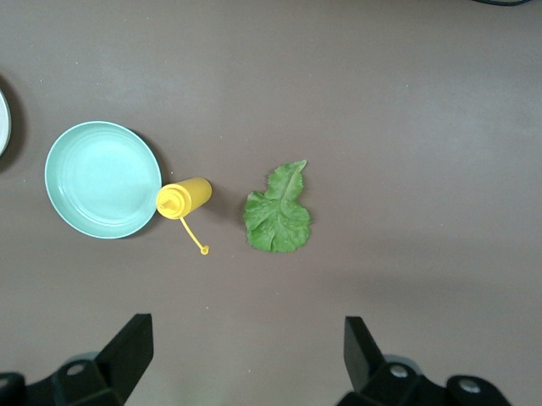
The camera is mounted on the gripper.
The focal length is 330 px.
Measured left/right from the fingertips, the green lettuce leaf near (x=277, y=222) sits 0.022 meters right.
Measured left/right from the fingertips, the yellow squeeze bottle near (x=178, y=199) sits 0.107 meters left.
Ignoring sideways offset, the yellow squeeze bottle near (x=178, y=199) is ahead of the fingertips along the gripper's pointing direction by 0.260 meters.
The depth of the green lettuce leaf near (x=277, y=222) is 0.569 meters.
